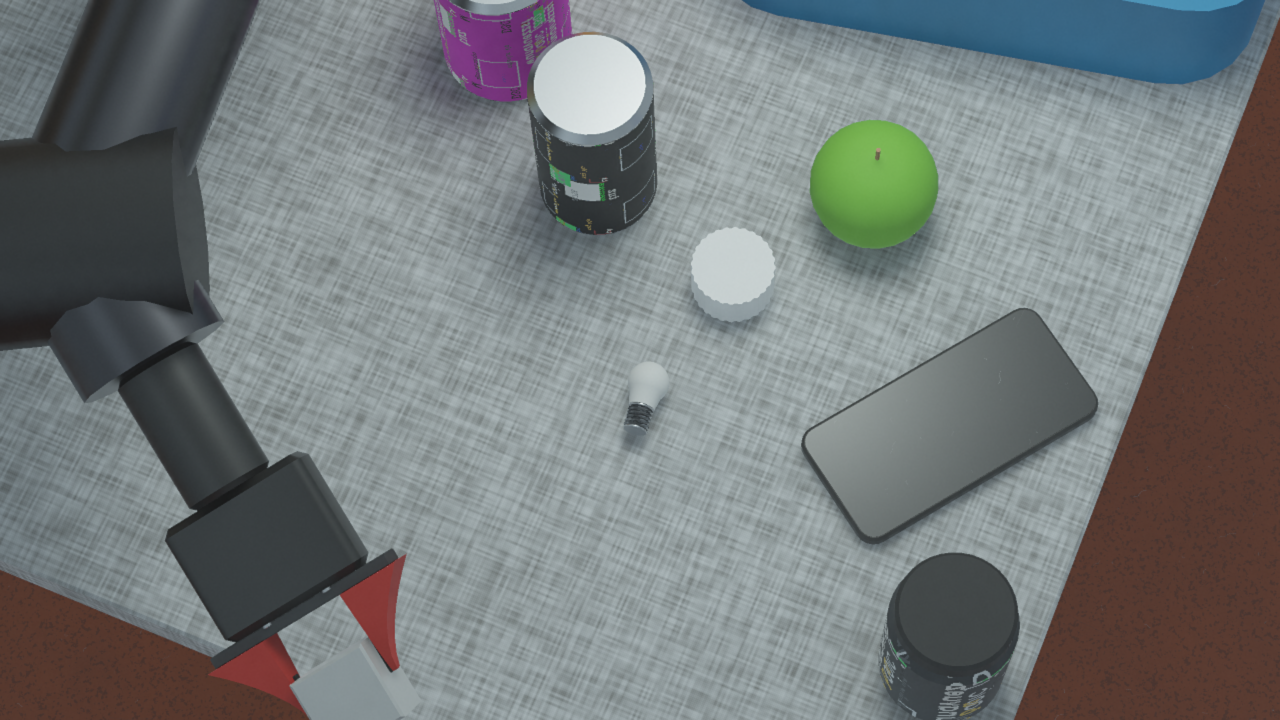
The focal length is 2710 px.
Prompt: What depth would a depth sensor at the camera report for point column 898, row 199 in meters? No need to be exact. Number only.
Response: 1.4

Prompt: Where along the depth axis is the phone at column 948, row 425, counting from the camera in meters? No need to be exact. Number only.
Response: 1.5

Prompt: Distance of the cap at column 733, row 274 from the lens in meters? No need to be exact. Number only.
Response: 1.5

